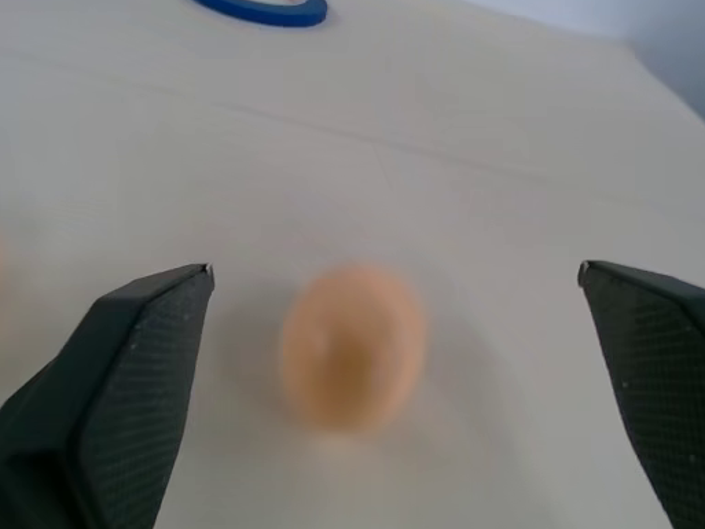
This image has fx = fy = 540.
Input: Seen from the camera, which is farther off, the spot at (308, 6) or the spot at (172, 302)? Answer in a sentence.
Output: My answer is the spot at (308, 6).
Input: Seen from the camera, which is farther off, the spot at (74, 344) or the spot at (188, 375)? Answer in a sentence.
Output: My answer is the spot at (188, 375).
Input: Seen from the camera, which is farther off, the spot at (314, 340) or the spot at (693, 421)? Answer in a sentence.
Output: My answer is the spot at (314, 340).
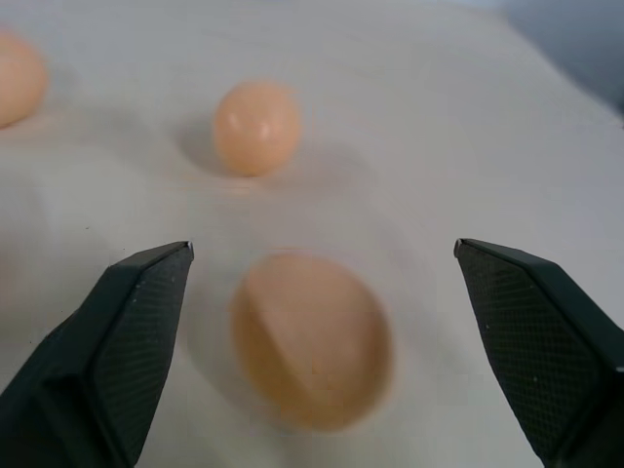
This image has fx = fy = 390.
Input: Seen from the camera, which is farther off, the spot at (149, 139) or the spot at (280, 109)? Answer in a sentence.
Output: My answer is the spot at (149, 139).
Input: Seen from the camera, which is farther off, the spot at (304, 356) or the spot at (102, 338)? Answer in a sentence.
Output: My answer is the spot at (304, 356).
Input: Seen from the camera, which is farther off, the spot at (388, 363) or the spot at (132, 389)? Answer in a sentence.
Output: My answer is the spot at (388, 363).
